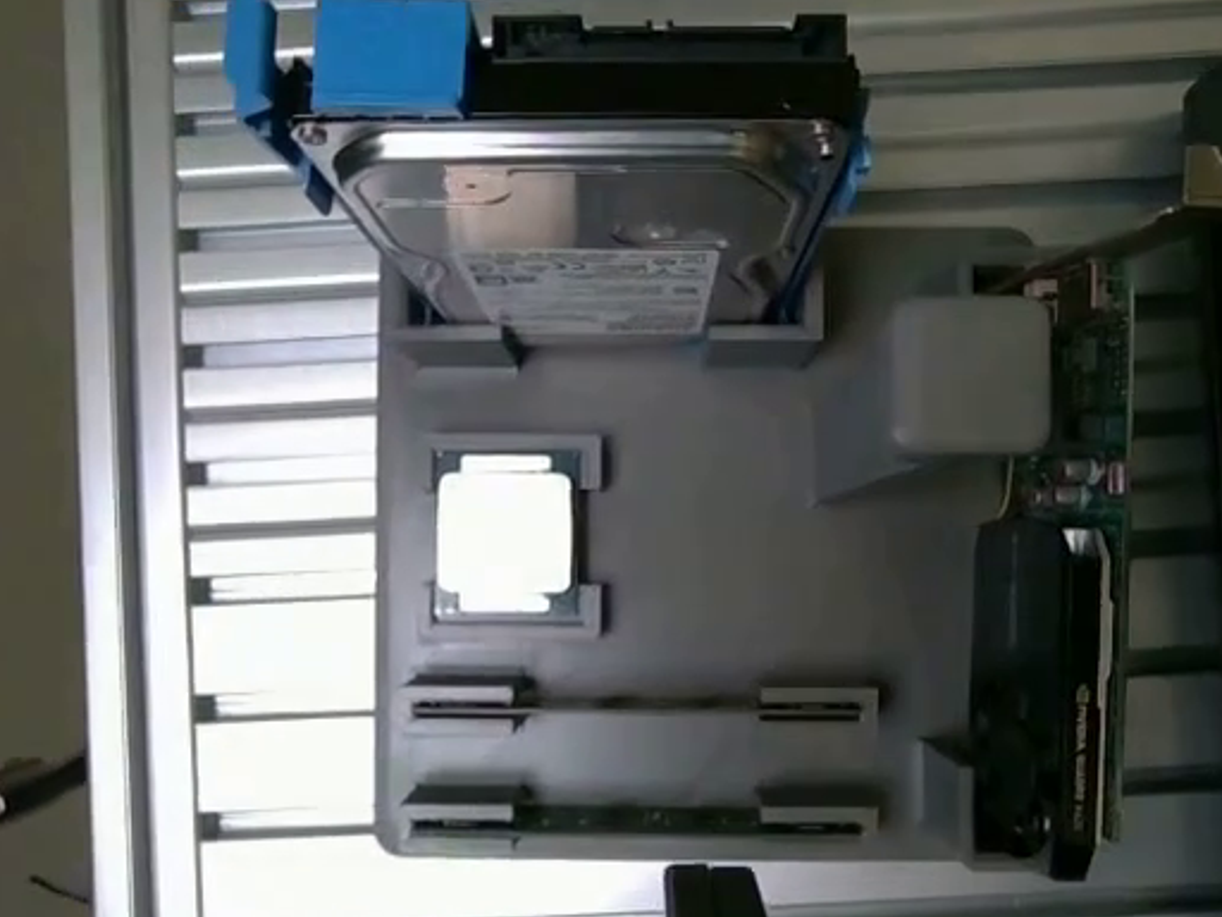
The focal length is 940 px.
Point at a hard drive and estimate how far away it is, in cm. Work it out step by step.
Pixel: (566, 180)
Opposite edges: (289, 161), (854, 188)
Span in pixels = √((854 - 289)² + (188 - 161)²) = 566 px
Actual span ≈ 10.9 cm
Depth = focal length · actual span / span in pixels = 940 · 10.9 / 566 = 18.1 cm
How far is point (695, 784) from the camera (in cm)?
30.4
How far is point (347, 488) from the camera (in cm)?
31.8
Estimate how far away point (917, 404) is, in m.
0.170
